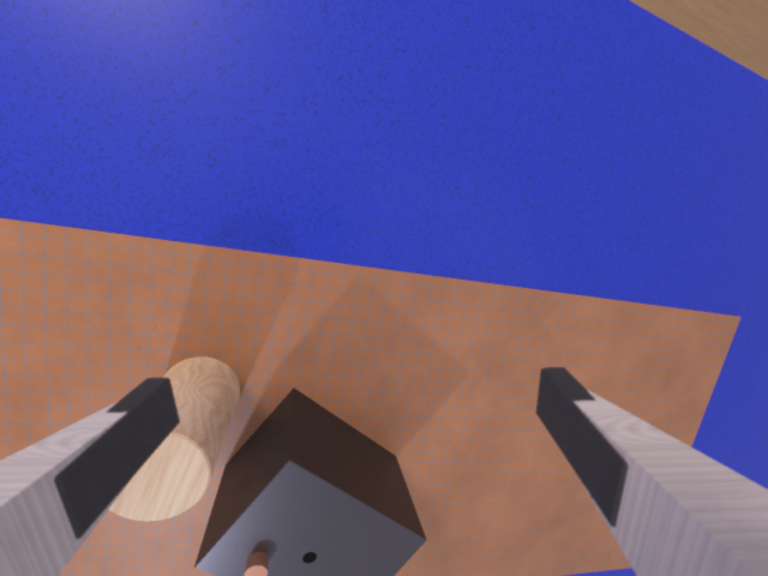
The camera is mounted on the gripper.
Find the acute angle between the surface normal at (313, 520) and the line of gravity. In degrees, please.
Approximately 0°.

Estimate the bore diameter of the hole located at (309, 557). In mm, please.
Approximately 8 millimeters.

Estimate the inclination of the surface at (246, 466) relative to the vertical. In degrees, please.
Approximately 0°.

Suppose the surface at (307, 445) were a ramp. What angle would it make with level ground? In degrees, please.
Approximately 90°.

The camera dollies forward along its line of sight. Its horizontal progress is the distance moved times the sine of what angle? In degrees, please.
Approximately 18°.

